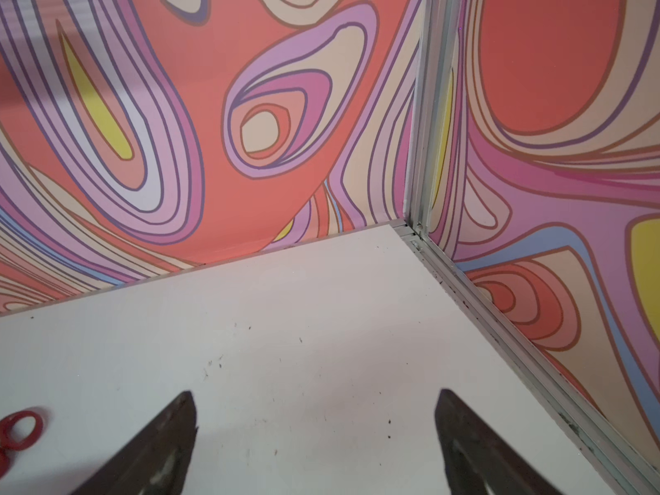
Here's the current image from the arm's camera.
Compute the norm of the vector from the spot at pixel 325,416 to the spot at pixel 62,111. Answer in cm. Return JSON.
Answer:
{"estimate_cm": 47.5}
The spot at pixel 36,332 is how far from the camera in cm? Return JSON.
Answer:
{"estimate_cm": 39.0}
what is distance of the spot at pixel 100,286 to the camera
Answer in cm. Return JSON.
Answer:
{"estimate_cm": 46.9}
